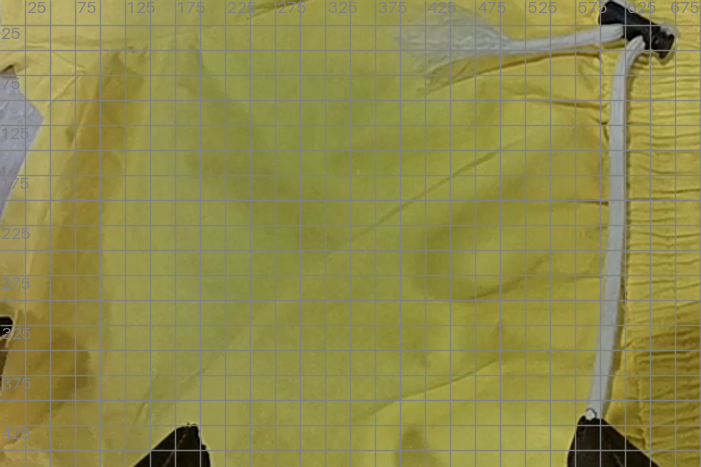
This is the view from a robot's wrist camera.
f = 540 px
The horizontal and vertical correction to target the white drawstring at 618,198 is 66 millimetres to the right and 21 millimetres up.
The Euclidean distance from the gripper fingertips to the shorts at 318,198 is 120 millimetres.
